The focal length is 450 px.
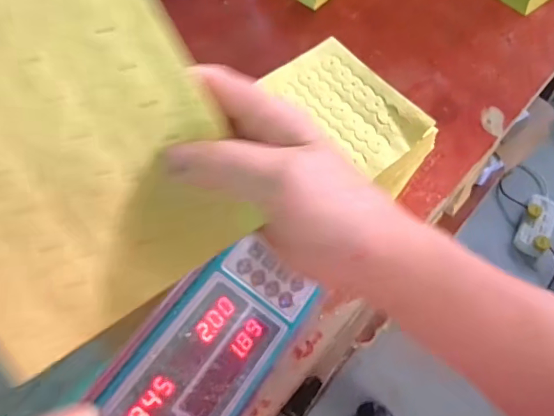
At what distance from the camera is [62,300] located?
0.217 metres

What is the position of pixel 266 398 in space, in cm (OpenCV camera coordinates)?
(-0.3, 17.2, 45.6)

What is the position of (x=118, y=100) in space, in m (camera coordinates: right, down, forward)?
(-0.069, -0.050, 0.213)

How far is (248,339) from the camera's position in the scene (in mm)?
435

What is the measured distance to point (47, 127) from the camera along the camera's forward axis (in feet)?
0.693

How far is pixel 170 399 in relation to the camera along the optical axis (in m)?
0.415

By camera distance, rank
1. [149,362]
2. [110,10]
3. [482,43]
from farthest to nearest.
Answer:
[482,43], [149,362], [110,10]

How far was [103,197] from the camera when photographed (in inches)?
8.67

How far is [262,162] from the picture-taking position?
198 millimetres

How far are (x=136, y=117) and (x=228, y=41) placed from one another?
464 mm

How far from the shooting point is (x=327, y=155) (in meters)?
0.213

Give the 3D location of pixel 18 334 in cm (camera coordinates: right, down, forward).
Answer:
(-9.9, 4.7, 21.2)

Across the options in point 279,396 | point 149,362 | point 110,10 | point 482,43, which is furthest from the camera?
point 482,43

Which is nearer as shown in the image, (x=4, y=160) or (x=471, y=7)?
(x=4, y=160)

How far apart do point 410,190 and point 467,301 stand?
0.299 meters

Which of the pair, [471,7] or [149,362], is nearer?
[149,362]

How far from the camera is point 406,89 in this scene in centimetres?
58.0

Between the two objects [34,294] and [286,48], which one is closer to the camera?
[34,294]

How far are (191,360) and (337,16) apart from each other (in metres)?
0.495

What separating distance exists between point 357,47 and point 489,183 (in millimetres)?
574

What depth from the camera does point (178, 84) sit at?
21.5 centimetres

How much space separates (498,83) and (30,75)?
540 millimetres

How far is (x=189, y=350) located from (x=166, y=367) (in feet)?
0.065
